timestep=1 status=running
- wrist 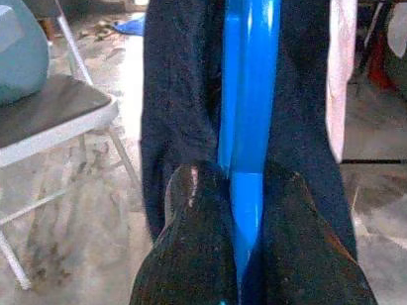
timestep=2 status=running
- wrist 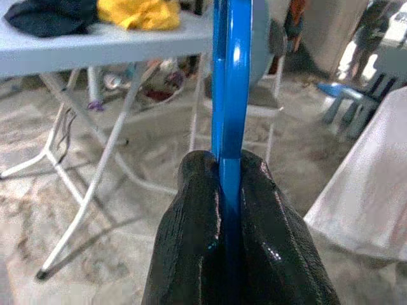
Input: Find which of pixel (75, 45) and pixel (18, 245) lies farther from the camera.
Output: pixel (18, 245)
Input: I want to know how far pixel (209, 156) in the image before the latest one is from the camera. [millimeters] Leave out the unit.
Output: 123
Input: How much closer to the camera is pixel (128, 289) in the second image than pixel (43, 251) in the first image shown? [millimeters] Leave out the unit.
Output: 293
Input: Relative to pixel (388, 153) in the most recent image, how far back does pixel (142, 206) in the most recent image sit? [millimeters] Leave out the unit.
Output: 290
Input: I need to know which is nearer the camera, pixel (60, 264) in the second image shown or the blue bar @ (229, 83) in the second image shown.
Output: blue bar @ (229, 83) in the second image shown
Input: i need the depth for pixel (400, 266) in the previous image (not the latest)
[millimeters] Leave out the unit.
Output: 1038
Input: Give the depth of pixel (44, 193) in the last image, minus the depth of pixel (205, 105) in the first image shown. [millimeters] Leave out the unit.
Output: 944
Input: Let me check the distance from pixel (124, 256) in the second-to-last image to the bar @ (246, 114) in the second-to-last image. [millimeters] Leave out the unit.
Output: 1079
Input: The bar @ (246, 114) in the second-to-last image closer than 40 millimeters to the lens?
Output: No.
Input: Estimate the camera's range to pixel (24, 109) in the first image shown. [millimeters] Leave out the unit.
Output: 999
